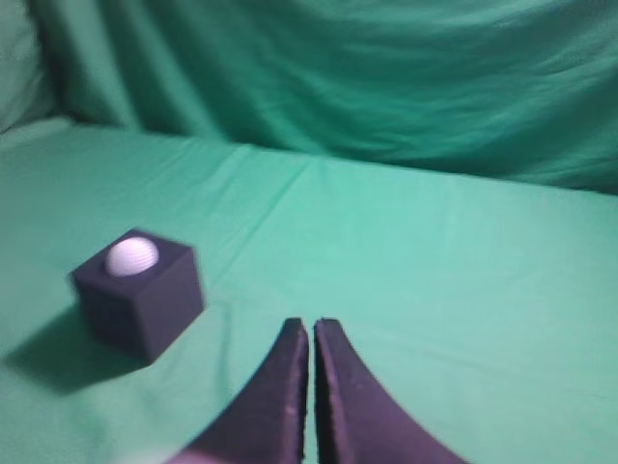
Would it be wrong to call the ball the smaller one compared with the cube @ (141, 295)?
no
Tapping the ball on its left edge sends it which way, away from the centre or toward the centre of the image?
toward the centre
Would it be a mistake to say the ball is bigger than the cube @ (141, 295)?
yes
